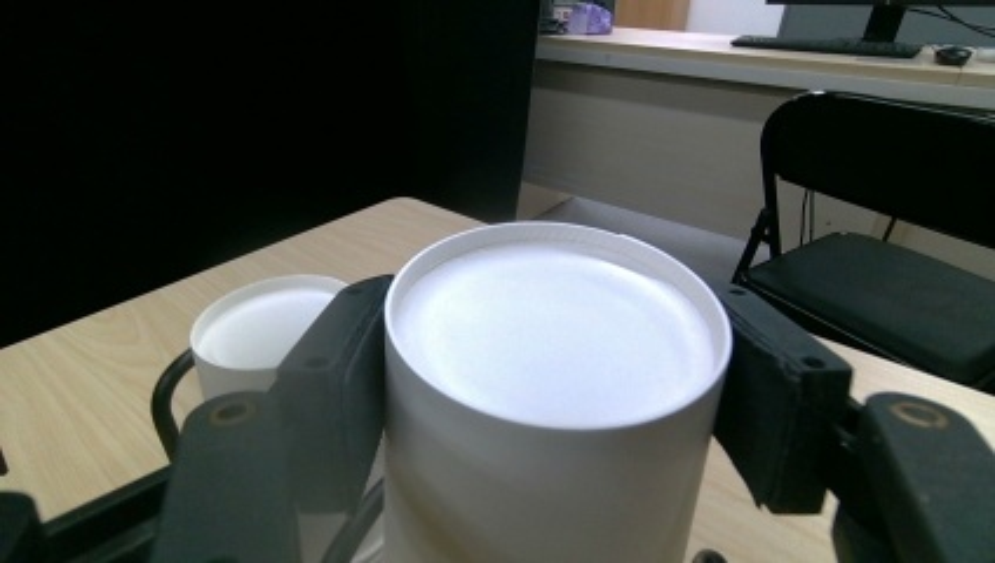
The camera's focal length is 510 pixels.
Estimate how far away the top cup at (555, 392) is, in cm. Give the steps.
Actual size ≈ 5.0 cm
Opposite edges: (385, 390), (718, 394)
Size in pixels = √((718 − 385)² + (394 − 390)²) = 333 px
Distance = focal length × actual size ÷ size in pixels = 510 × 5.0 ÷ 333 = 7.7 cm
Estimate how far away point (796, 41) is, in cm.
140.2
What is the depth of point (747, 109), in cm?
131.8
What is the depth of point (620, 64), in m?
1.454
